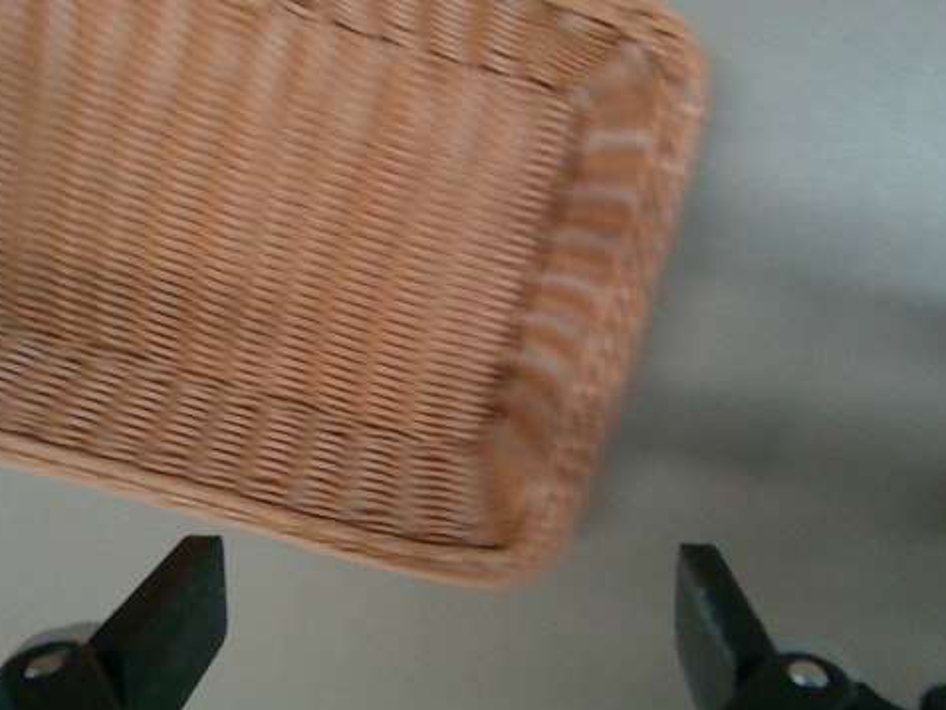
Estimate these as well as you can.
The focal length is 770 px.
Which way is the brown basket near column 270, row 187 from the fingertips, left or right, and how far? Give it in mm. Roughly is fine. Leave out the unit. Count left as positive. 92
Ignoring left-right and up-down, how far ahead of the fingers along the gripper's axis is the brown basket near column 270, row 187? Give it in mm. Roughly is fine. Leave out the unit. 187
In the tool frame, what's the up/down move from the current aim to the brown basket near column 270, row 187? Give it in mm. Roughly is fine. Leave out the unit. Count up as positive. 94
